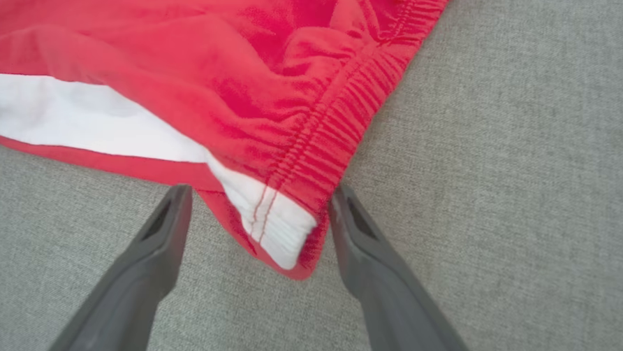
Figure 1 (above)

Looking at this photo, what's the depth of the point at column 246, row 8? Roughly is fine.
16 cm
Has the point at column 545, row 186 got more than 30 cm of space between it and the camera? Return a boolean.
false
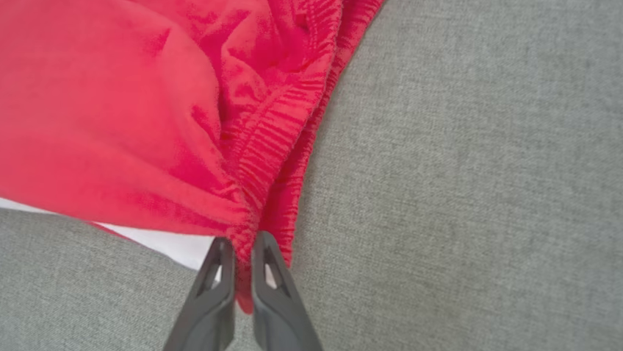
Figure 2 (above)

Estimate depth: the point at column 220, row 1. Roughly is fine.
18 cm
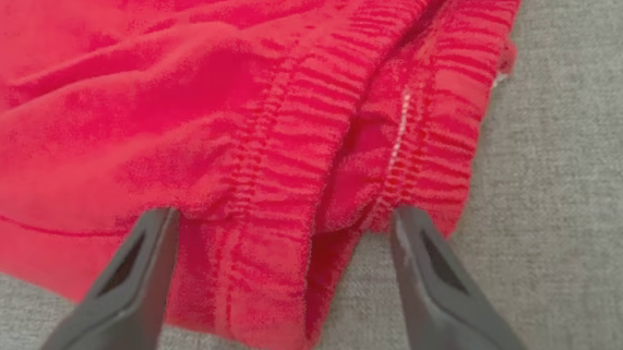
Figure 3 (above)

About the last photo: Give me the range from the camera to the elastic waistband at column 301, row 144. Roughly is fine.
11 cm
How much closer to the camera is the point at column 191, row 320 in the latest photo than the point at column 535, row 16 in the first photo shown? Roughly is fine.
5 cm
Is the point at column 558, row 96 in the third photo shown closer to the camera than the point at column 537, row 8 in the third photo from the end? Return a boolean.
true
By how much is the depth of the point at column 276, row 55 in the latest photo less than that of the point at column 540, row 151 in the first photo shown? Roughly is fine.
3 cm
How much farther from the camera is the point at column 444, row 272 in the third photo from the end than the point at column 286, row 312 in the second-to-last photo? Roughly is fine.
6 cm
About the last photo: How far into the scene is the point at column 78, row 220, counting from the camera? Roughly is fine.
12 cm
